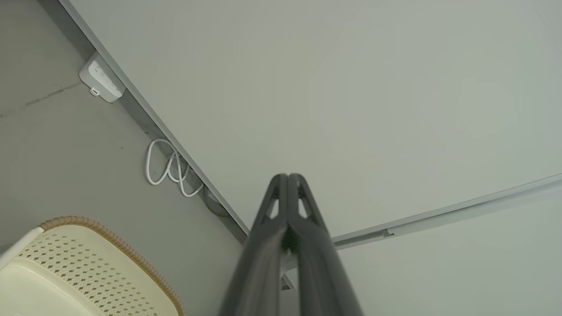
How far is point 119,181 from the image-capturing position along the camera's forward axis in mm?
631

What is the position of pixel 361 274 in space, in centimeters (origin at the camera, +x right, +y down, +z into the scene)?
(29.8, 43.2, 99.0)

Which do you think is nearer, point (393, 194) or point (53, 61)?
point (53, 61)

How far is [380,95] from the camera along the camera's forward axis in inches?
24.40

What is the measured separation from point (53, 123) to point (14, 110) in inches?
2.52

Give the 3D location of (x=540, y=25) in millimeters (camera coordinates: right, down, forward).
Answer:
(524, -270, 508)

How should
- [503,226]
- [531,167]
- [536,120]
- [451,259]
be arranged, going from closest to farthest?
[536,120] < [531,167] < [503,226] < [451,259]

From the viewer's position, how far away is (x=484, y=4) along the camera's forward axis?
50.4 centimetres

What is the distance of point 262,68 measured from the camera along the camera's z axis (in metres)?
0.61

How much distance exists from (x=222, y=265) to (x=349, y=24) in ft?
2.44

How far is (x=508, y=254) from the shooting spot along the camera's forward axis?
86.5cm

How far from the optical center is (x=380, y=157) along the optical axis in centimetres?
70.9

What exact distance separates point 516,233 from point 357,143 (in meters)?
0.63

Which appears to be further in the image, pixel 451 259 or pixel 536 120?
pixel 451 259

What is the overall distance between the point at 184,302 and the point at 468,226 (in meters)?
0.84

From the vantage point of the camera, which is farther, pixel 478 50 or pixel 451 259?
pixel 451 259

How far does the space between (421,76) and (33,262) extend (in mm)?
784

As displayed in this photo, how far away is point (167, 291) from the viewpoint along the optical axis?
17.84 inches

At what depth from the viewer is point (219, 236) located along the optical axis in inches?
34.80

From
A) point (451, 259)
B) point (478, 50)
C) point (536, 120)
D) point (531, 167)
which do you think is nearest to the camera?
point (478, 50)

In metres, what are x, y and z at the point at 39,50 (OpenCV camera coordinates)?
(-0.492, -0.219, 0.563)

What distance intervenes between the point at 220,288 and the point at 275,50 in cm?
66.3

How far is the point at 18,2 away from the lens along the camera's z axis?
0.55 meters
